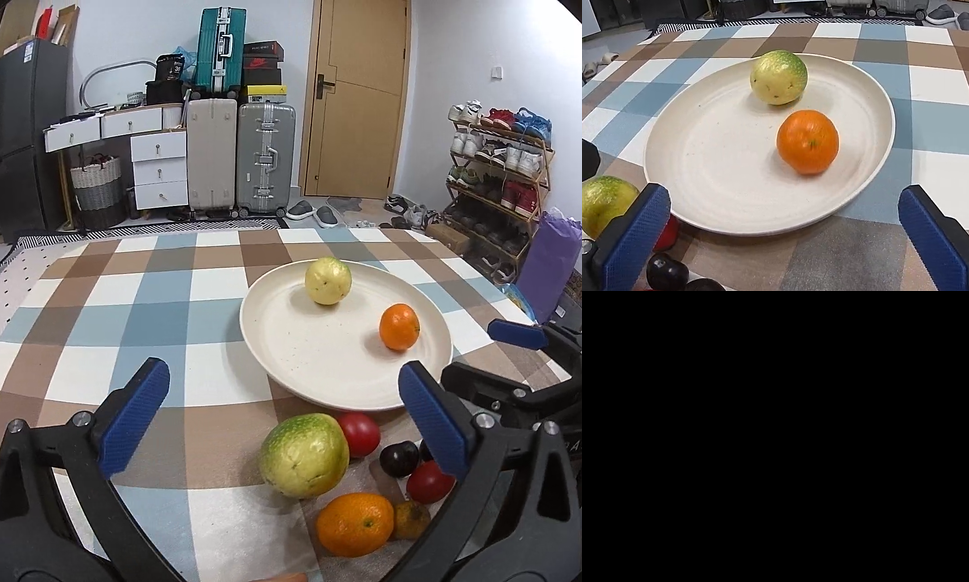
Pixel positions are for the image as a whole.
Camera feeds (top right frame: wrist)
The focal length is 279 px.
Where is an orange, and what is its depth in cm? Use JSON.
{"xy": [807, 142], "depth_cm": 19.8}
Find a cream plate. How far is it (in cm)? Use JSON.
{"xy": [716, 160], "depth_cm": 23.4}
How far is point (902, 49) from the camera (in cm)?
34.9
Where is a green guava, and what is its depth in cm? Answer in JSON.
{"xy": [604, 204], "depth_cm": 15.5}
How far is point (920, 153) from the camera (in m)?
0.209
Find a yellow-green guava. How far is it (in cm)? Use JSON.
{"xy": [778, 77], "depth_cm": 25.9}
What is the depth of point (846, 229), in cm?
17.0
